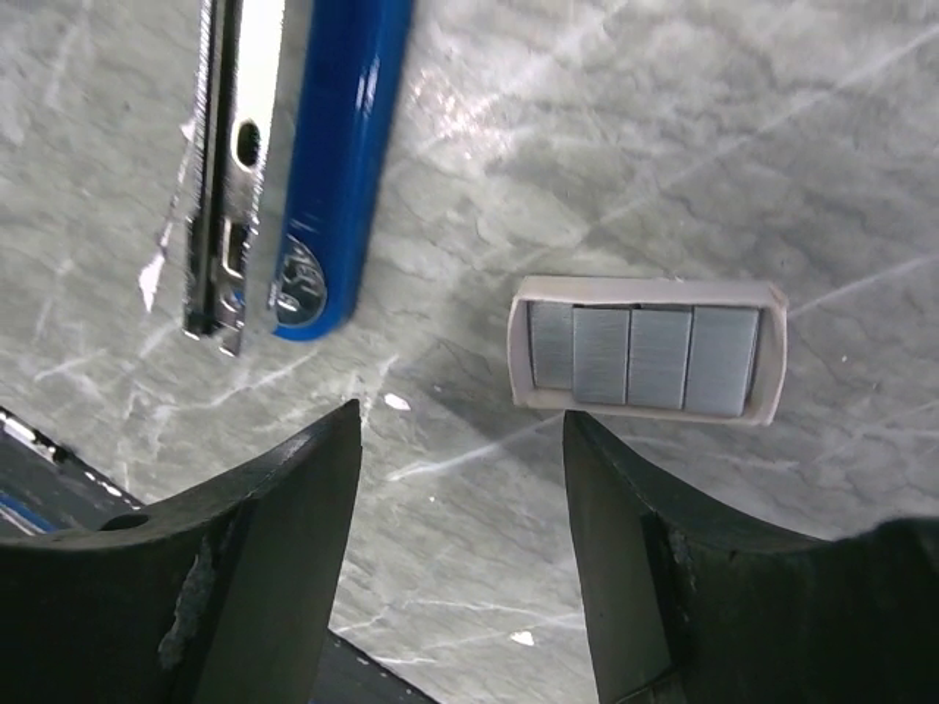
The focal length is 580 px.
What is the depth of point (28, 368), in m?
0.224
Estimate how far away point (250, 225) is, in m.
0.124
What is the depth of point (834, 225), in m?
0.116
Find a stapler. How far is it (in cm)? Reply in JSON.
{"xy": [338, 125], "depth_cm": 12.7}
